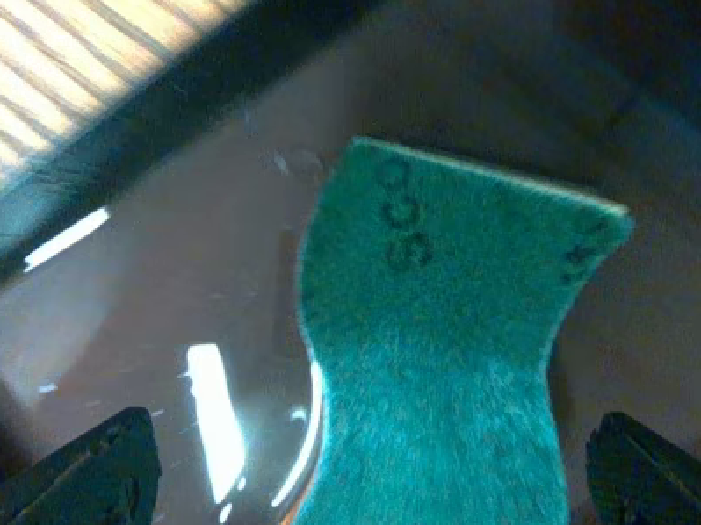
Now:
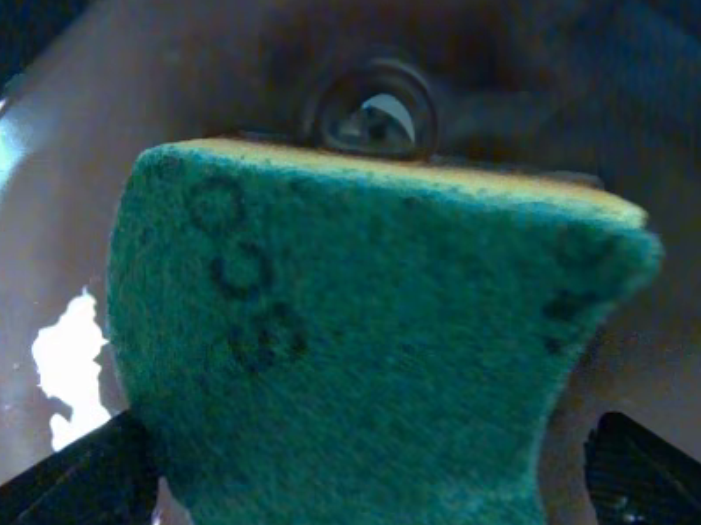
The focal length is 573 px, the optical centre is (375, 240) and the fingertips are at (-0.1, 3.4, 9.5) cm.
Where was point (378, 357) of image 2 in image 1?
[470, 270]
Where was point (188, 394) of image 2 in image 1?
[348, 286]
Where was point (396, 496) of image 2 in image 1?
[466, 361]
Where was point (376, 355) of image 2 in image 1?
[470, 269]
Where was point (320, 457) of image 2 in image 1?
[428, 327]
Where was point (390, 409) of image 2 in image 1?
[473, 304]
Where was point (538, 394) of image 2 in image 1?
[554, 308]
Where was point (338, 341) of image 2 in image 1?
[449, 258]
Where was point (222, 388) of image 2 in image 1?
[375, 281]
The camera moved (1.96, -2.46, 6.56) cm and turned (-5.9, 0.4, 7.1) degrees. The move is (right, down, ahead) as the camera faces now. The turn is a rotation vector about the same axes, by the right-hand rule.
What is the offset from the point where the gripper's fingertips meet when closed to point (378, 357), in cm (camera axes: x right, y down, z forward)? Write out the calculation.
Same point in image 1: (470, 270)
Lens distortion: small
Corrected for the turn = (470, 270) rotated by (5.9, -0.4, -7.1) degrees = (465, 199)
Parallax in y = 199 − 357 = -158 px
Pixels from centre = 199 − 240 = -41 px
Depth = (focal length × move down − pixels from centre × move ahead) / parallax = (573 × (-2.46) − (-41) × 6.56) / (-158) = (-1409.58 − (-268.96)) / (-158) = -1140.62 / (-158) = 7.2 cm
Right of the camera = (x − centre x) × depth / focal length = (378 − 375) × 7.2 / 573 = 0.0 cm
Down from the camera = (y − centre y) × depth / focal length = (357 − 240) × 7.2 / 573 = 1.5 cm
Offset = (right, down, depth) − fingertips = (0.0, 1.5, 7.2) − (-0.1, 3.4, 9.5) = (0.1, -1.9, -2.3) cm
Between the fingers? no
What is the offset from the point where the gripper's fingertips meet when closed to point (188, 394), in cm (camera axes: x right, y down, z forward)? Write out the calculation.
Same point in image 1: (348, 286)
Lens distortion: small
Corrected for the turn = (348, 286) rotated by (5.9, -0.4, -7.1) degrees = (346, 230)
Parallax in y = 230 − 394 = -164 px
Pixels from centre = 230 − 240 = -10 px
Depth = (focal length × move down − pixels from centre × move ahead) / parallax = (573 × (-2.46) − (-10) × 6.56) / (-164) = (-1409.58 − (-65.6)) / (-164) = -1343.98 / (-164) = 8.2 cm
Right of the camera = (x − centre x) × depth / focal length = (188 − 375) × 8.2 / 573 = -2.7 cm
Down from the camera = (y − centre y) × depth / focal length = (394 − 240) × 8.2 / 573 = 2.2 cm
Offset = (right, down, depth) − fingertips = (-2.7, 2.2, 8.2) − (-0.1, 3.4, 9.5) = (-2.6, -1.2, -1.3) cm
Between the fingers? maybe
